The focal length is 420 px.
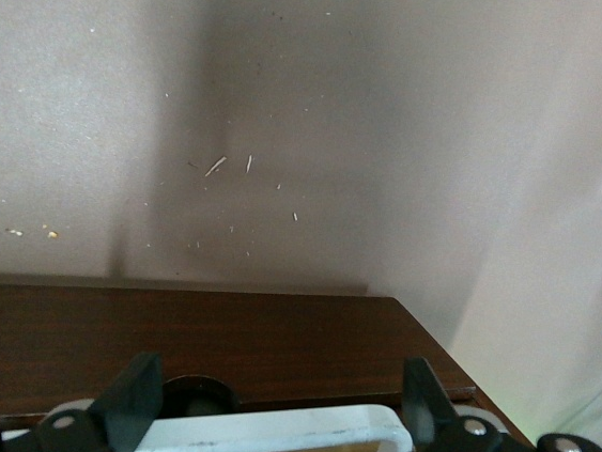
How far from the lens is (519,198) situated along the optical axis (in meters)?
0.342

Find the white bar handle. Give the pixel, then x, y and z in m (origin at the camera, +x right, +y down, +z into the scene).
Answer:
(272, 433), at (-0.010, 0.073, 0.145)

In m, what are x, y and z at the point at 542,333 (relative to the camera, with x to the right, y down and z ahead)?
(0.245, 0.110, 0.420)

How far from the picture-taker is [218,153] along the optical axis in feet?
0.837

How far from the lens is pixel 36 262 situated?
246 millimetres

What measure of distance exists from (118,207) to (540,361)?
0.438 meters

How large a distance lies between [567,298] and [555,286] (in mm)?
26

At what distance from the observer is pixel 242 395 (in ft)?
0.635

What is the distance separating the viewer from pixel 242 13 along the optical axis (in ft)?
0.755

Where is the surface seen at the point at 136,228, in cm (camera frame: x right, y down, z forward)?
(-10.3, 0.1, 25.7)

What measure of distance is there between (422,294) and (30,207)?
291 millimetres

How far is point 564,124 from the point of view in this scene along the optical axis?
12.88 inches

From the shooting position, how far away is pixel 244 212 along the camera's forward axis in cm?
27.5

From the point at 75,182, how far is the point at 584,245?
0.426m

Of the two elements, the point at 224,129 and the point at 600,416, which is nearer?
the point at 224,129

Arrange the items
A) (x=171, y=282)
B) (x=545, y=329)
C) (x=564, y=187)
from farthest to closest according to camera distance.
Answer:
(x=545, y=329)
(x=564, y=187)
(x=171, y=282)

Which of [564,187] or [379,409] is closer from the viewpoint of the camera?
[379,409]

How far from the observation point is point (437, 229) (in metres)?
0.329
